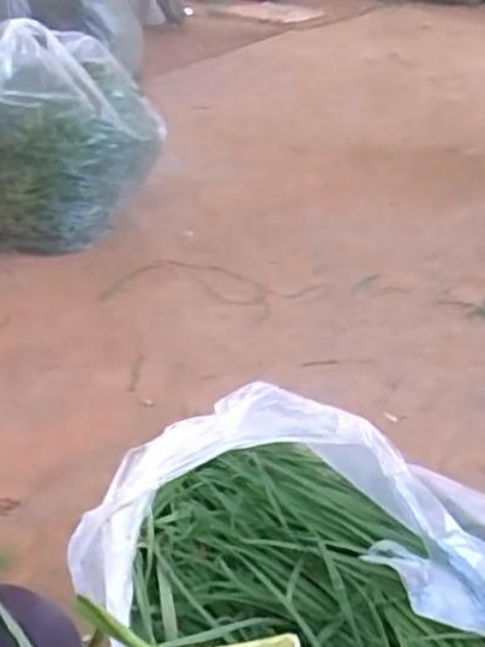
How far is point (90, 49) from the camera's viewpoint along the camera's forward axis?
1844 millimetres

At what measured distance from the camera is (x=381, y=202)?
215.2cm

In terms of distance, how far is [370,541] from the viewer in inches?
32.57

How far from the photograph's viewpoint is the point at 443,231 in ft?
6.646

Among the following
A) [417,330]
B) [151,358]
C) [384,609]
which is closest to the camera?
[384,609]

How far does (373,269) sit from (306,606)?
3.802 feet

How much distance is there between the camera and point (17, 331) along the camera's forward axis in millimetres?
1522

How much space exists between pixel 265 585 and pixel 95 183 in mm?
1171

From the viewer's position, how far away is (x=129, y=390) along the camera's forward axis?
1.336 meters

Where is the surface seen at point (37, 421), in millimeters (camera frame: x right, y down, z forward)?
(-351, 169, 1242)

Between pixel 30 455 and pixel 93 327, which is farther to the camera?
pixel 93 327

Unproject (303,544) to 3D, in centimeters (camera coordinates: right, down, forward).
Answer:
(6.8, 24.7, 82.1)

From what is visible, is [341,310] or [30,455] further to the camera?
[341,310]

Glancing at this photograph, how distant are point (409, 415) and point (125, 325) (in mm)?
607

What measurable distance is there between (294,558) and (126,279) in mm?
1043

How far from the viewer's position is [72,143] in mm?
1672

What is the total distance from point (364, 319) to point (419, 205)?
654 millimetres

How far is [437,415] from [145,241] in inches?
34.64

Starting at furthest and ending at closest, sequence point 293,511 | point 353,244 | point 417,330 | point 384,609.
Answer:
1. point 353,244
2. point 417,330
3. point 293,511
4. point 384,609

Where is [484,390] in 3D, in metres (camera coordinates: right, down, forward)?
(0.455, 0.127, 1.398)

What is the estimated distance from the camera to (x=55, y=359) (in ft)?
4.737

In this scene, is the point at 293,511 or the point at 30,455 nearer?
the point at 293,511

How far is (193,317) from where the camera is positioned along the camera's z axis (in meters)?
1.586
